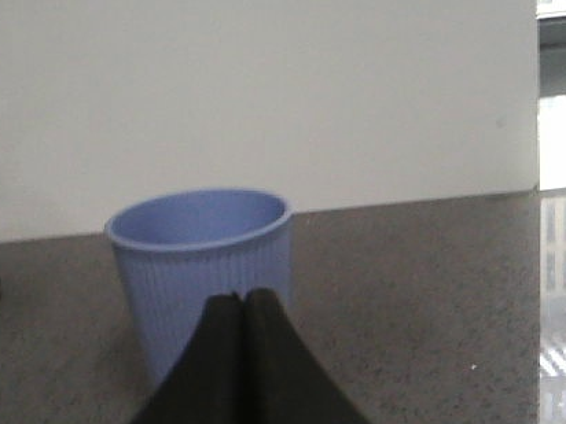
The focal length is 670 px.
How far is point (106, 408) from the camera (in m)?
0.347
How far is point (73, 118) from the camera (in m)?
0.599
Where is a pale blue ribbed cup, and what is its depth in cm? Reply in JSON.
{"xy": [190, 257], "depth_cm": 26.1}
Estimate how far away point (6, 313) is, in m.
0.472
